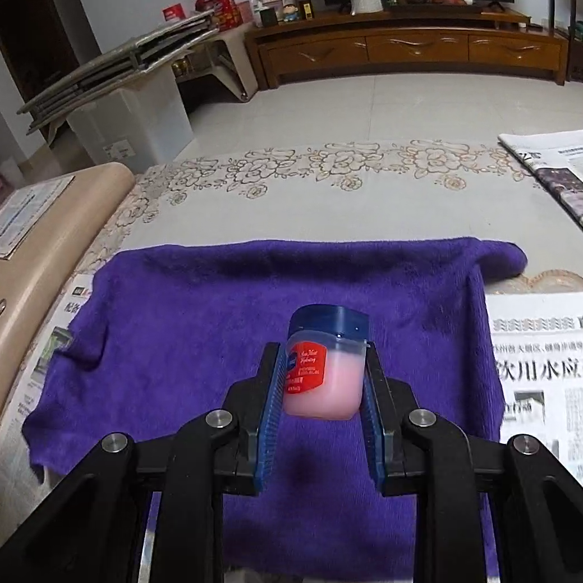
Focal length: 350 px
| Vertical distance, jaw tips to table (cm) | 10 |
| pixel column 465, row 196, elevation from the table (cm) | 0 |
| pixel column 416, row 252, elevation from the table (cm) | 4 |
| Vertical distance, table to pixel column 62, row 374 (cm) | 4 |
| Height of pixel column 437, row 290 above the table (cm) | 2 |
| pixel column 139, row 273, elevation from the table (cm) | 3 |
